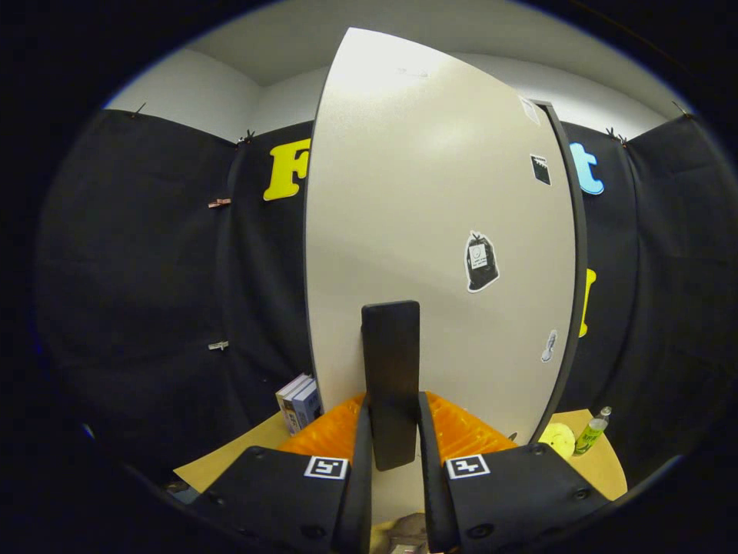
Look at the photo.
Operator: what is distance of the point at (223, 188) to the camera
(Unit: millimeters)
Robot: 966 millimeters.
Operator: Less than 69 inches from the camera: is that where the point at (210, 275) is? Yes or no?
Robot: Yes.
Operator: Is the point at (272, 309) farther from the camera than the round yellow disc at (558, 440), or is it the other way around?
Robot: The point at (272, 309).
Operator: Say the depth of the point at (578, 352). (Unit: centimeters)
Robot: 67.3 centimeters.
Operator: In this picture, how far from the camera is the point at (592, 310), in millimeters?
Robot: 648 millimeters.
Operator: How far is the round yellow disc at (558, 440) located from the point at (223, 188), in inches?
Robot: 63.1 inches.
